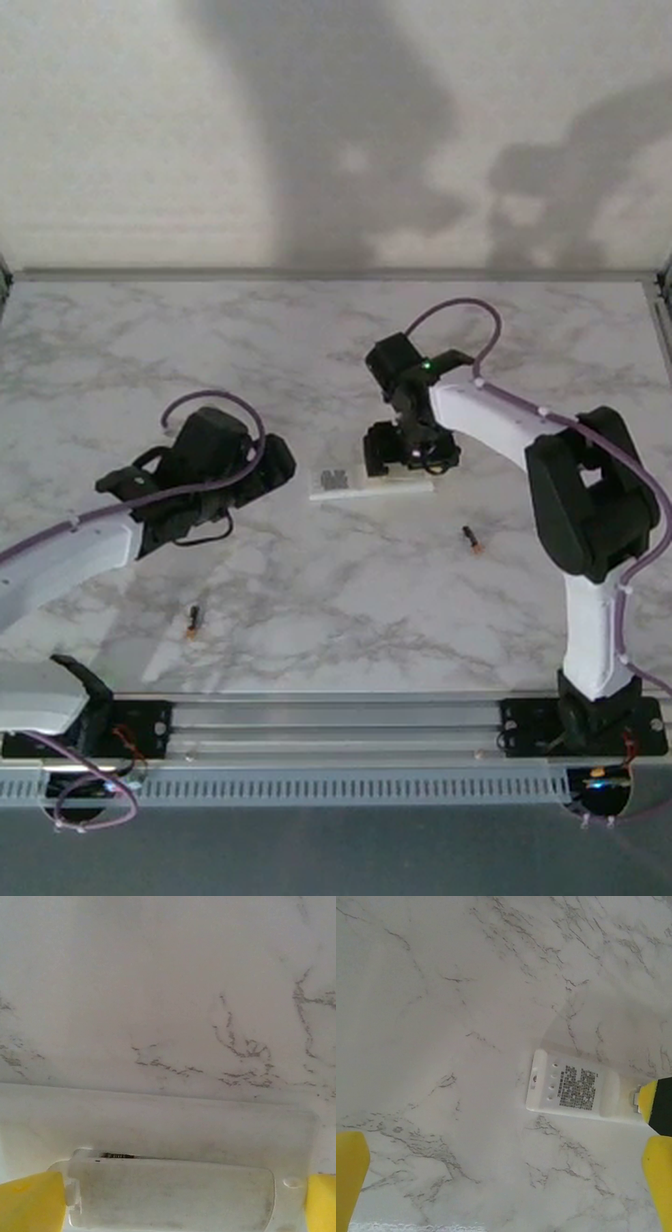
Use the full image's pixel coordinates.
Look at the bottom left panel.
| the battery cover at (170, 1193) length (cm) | 5.8 |
